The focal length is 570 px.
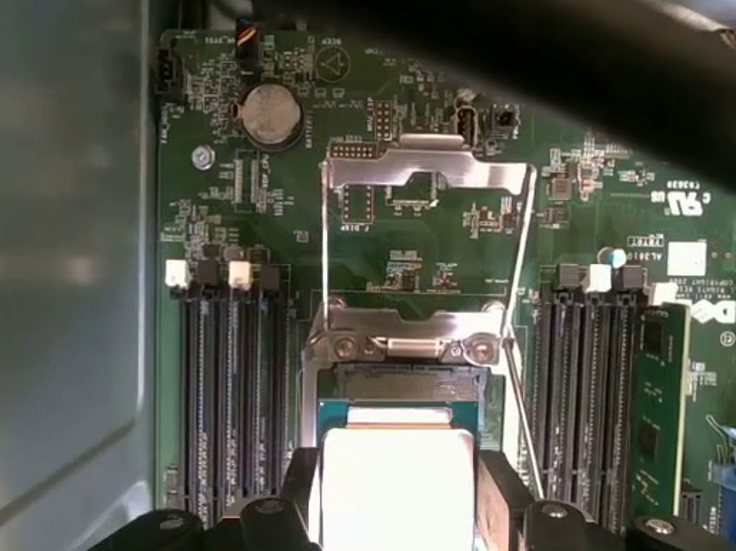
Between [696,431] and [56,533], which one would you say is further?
[696,431]

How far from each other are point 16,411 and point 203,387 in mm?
75

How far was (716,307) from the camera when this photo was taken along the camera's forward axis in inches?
7.76

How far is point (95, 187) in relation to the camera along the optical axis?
0.518ft

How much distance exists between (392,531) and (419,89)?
14.1 cm

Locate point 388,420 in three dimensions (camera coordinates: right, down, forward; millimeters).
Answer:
(6, 41, 158)

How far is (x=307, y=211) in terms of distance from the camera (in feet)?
0.642

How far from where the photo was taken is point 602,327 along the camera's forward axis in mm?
192

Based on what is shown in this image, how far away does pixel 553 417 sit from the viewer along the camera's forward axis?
7.69 inches

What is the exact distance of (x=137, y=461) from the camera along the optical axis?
0.188 m

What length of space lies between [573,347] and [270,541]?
0.134 meters

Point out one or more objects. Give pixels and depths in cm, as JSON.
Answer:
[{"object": "cpu", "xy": [398, 503], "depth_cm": 15.1}]

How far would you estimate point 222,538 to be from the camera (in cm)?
10.3

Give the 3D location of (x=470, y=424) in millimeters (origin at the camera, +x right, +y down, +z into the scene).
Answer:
(29, 42, 159)

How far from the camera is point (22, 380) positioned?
12.4 cm

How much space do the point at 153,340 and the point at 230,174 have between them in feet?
0.208

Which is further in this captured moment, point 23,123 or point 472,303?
point 472,303

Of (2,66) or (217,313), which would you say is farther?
(217,313)
